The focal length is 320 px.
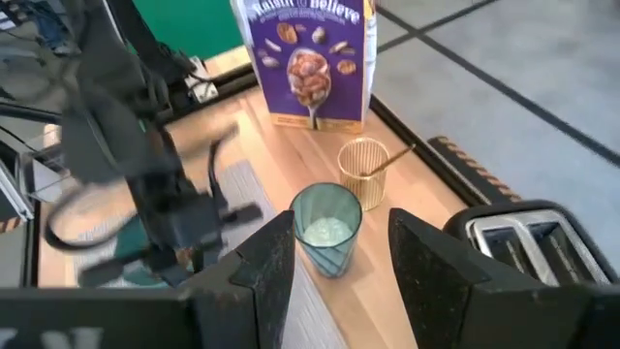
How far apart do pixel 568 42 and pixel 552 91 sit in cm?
54.4

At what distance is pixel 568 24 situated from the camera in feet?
7.196

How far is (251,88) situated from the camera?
79.8 cm

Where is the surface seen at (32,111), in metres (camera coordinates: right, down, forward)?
(-0.538, -0.122, 0.605)

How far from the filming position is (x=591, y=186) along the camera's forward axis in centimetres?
147.1

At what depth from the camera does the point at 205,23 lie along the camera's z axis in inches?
67.77

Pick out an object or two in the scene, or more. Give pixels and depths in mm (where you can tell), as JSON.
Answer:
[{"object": "gold holder", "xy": [361, 170]}, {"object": "gold spoon", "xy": [391, 158]}, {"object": "translucent teal cup", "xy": [327, 231], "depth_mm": 455}]

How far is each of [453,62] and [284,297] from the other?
2.374 meters

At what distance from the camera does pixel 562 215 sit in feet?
1.070

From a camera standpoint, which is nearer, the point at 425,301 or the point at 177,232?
the point at 425,301

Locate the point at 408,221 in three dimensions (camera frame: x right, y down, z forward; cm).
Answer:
(2.9, 1.4, 9.2)

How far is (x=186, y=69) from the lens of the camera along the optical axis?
27.15 inches

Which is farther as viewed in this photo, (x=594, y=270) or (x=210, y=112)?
(x=210, y=112)

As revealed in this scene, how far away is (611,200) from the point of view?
142.3cm

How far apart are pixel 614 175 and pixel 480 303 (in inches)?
79.70

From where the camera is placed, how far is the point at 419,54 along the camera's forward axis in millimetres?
2191

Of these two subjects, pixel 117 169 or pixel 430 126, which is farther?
pixel 430 126

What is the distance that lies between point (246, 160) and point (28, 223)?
0.458 m
